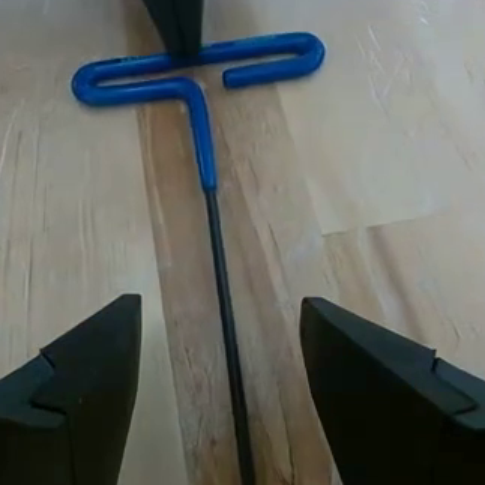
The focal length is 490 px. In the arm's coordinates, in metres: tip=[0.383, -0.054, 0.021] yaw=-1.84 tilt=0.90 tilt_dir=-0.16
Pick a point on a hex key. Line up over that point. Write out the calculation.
Hex key: at (207, 185)
Going straight down, the gripper lands at: (226, 334)
Offset right in the image ≈ -0.003 m
Offset up in the image ≈ 0.042 m
Image right, in the arm's axes = (cos(yaw), sin(yaw)) = (cos(-1.84), sin(-1.84)) = (-0.266, -0.964)
Image up, in the arm's axes = (-sin(yaw), cos(yaw)) = (0.964, -0.266)
Move = offset right · image right + offset up · image up = -0.003 · (-0.266, -0.964) + 0.042 · (0.964, -0.266) = (0.041, -0.008) m
Target = tip + move = (0.383, -0.054) + (0.041, -0.008) = (0.424, -0.062) m
Distance to move = √(0.041² + (-0.008)²) = 0.042 m
Already lined up (within 0.02 m)? 0.042 ≥ 0.02, so no
